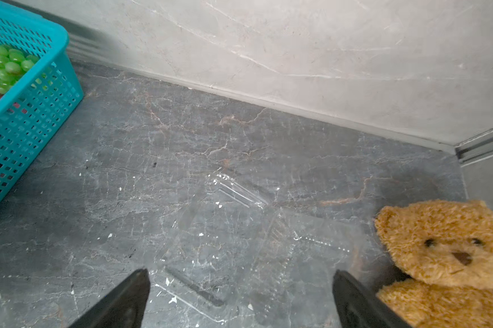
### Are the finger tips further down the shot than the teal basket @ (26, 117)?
yes

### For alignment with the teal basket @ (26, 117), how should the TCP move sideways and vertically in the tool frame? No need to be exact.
left 317 mm, up 29 mm

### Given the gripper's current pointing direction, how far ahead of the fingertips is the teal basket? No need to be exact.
213 mm

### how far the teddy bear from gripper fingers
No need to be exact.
315 mm

